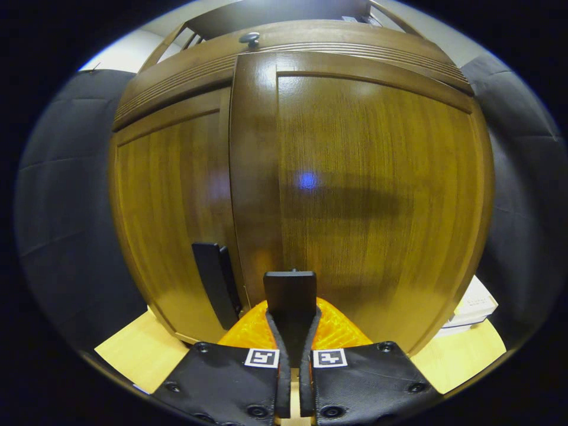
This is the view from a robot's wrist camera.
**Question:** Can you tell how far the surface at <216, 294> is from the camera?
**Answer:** 17.7 cm

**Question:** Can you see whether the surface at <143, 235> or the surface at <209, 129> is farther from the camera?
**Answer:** The surface at <143, 235>

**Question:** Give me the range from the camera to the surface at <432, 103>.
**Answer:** 13.0 cm

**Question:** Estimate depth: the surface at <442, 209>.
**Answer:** 16.1 cm

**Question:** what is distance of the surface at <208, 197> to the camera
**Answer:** 18.7 cm

